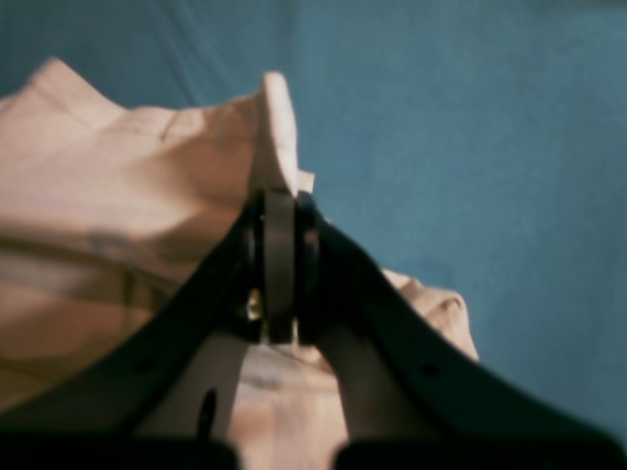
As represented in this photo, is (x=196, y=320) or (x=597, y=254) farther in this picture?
(x=597, y=254)

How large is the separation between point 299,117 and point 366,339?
0.125 meters

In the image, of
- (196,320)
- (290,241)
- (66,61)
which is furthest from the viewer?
(66,61)

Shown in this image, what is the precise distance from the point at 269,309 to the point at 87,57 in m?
0.154

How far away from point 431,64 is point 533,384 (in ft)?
0.525

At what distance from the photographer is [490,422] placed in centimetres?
4.8

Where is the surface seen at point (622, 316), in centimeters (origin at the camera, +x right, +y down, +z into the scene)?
(14.8, 3.9, 18.1)

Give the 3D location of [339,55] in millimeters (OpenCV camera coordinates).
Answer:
(12, -83, 167)

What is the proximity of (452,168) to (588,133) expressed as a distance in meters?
0.066

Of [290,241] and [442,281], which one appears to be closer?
[290,241]

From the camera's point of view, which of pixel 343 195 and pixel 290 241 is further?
pixel 343 195

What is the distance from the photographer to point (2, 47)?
157 millimetres

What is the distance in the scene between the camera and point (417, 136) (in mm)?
172

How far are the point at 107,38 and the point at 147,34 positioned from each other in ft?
0.062

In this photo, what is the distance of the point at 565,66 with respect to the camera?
0.572 ft

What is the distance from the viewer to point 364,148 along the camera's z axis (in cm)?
17.0

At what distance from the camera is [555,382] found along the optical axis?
0.591 ft

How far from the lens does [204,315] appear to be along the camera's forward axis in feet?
0.222

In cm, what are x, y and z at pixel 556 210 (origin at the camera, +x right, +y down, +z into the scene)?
(11.4, -1.2, 17.7)

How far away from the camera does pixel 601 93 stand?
0.578 ft

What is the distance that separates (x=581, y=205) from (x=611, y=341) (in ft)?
0.221

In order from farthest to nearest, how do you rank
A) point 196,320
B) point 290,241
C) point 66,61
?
point 66,61
point 290,241
point 196,320

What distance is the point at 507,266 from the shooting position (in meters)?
0.177
